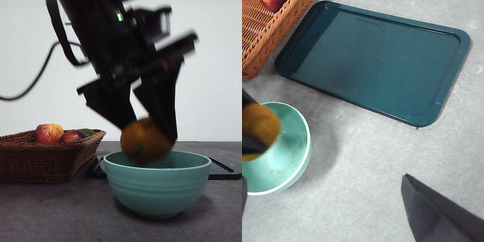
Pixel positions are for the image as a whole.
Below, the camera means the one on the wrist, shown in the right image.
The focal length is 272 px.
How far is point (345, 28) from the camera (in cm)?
45.4
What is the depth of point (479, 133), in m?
0.333
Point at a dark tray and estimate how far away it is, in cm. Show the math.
Position in the image: (373, 58)
Edges: (298, 27), (453, 84)
Size in the image = √((453 - 298)² + (84 - 27)²) = 165 px
Real size ≈ 26.9 cm
Distance from the camera = focal length × real size / size in the image = 272 × 26.9 / 165 = 44.3 cm
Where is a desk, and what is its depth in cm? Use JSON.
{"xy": [380, 173], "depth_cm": 34.0}
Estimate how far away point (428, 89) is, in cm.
37.0
